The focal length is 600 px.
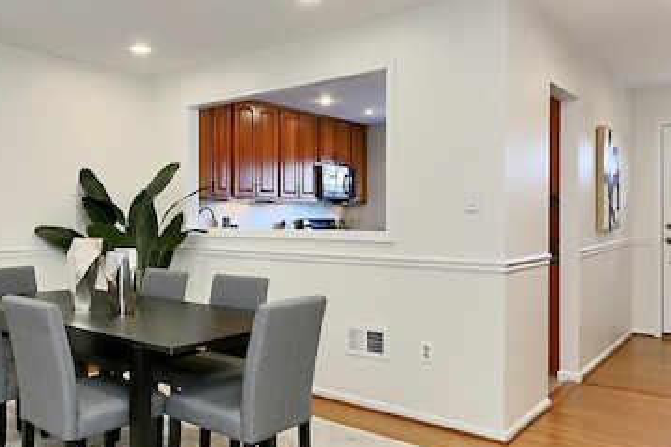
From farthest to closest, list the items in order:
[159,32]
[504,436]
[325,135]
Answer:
[325,135] → [159,32] → [504,436]

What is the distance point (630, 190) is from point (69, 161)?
215 inches

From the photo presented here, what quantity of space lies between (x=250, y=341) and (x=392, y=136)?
2048 millimetres

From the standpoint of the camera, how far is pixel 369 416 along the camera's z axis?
3.77m

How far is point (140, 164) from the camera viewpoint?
5168 mm

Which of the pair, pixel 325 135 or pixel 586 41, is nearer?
pixel 586 41

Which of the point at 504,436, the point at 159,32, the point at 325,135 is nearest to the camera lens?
the point at 504,436

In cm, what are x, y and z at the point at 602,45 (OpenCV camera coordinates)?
(193, -130, 478)

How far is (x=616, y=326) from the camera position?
233 inches

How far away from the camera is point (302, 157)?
6.80 meters

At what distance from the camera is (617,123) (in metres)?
5.94

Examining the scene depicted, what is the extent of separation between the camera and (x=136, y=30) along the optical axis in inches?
156

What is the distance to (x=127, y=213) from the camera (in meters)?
5.07

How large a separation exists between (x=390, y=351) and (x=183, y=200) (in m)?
2.27

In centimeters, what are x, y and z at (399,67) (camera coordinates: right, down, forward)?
(38, -96, 384)

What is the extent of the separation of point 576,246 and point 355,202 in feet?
11.8

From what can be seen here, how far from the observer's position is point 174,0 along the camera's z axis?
346 cm

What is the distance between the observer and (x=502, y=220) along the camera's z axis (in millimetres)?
3458

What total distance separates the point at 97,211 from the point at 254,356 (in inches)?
119

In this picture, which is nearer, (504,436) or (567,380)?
(504,436)

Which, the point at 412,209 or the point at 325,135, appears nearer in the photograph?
the point at 412,209

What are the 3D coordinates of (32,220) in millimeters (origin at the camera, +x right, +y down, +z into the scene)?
(-2339, -24, 4363)

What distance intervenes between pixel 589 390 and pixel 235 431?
10.4ft
